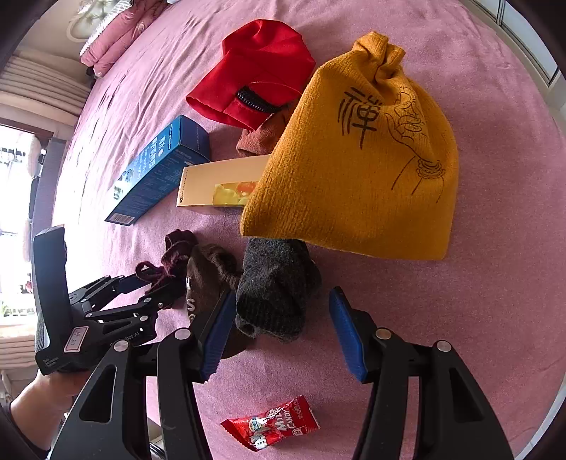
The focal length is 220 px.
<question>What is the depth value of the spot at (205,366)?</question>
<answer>about 0.067 m</answer>
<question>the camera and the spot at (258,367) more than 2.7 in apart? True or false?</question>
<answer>true</answer>
